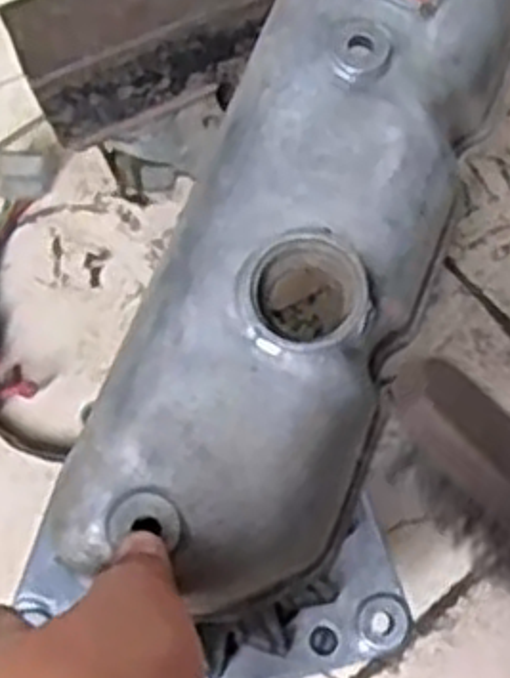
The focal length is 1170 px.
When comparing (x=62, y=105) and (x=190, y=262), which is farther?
(x=62, y=105)

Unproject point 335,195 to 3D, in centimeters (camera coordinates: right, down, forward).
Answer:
(3.3, -6.0, 48.3)

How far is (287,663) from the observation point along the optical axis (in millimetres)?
528

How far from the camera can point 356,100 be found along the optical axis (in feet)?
1.613

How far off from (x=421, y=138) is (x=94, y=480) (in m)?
0.196

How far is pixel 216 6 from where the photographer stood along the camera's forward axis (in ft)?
1.973

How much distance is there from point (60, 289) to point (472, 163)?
10.43 inches

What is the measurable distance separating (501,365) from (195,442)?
27.7 centimetres

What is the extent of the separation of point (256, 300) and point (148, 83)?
199 mm

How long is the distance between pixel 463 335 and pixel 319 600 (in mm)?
223

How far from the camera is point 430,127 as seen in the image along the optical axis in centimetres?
49.9

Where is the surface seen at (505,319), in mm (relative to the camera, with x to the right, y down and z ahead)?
(148, -11, 686)

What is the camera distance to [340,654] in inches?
20.83

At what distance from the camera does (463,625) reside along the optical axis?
625 millimetres

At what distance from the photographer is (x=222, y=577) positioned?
1.507ft

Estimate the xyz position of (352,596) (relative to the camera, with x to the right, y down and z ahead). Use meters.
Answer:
(0.044, 0.115, 0.533)

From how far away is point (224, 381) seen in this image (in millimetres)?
457

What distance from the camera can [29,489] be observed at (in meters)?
0.670

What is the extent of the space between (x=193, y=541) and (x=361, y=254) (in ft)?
0.433
